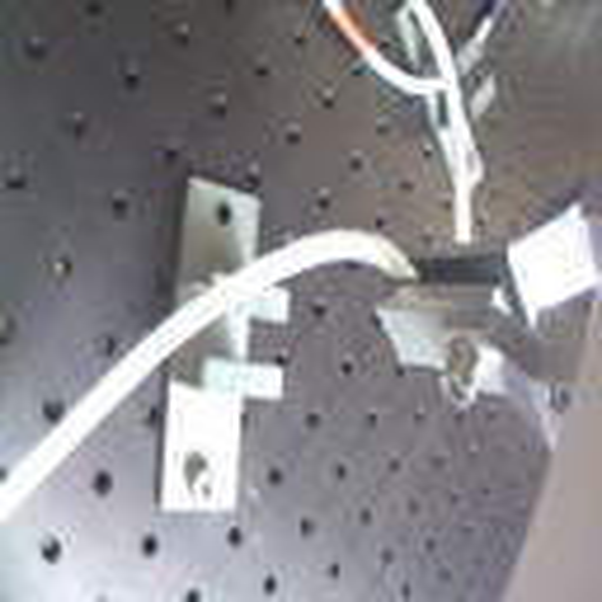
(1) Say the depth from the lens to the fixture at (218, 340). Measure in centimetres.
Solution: 16.0 centimeters.
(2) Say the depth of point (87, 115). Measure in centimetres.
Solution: 15.1 centimeters.
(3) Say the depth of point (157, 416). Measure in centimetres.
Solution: 16.9 centimeters.
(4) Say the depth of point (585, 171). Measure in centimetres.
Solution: 40.0 centimeters.
